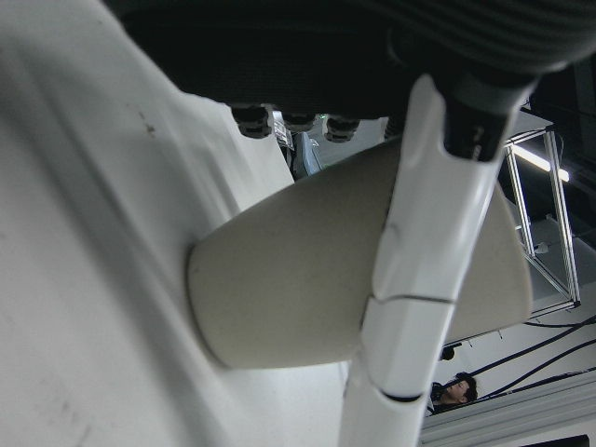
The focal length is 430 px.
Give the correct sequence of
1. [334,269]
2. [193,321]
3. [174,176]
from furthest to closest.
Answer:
[174,176] → [193,321] → [334,269]

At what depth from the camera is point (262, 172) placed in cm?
35.2

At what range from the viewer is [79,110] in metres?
0.130

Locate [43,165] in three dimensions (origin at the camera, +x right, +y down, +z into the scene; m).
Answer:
(-0.063, -0.014, 0.106)

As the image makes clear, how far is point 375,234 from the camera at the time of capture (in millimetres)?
114

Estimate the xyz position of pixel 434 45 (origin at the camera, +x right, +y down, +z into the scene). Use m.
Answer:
(0.021, -0.027, 0.067)

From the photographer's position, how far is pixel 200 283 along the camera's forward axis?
14.6 cm

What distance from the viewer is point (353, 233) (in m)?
0.116

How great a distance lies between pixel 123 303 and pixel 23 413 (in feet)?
0.136

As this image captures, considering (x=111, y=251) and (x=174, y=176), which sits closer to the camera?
(x=111, y=251)

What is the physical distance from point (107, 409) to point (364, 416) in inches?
2.32

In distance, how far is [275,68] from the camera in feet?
0.268

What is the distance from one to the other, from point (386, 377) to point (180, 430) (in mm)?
66

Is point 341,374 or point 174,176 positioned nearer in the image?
point 174,176

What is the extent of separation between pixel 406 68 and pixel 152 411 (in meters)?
0.104

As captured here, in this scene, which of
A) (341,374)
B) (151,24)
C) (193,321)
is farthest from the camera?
(341,374)

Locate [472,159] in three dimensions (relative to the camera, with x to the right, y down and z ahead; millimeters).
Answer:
(30, -11, 75)

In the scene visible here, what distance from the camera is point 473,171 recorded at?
7.6 cm

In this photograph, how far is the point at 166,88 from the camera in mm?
207

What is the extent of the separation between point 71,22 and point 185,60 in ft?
0.296

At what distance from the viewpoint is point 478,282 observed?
109mm

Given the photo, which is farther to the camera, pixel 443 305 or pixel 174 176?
pixel 174 176

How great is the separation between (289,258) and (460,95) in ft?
0.226
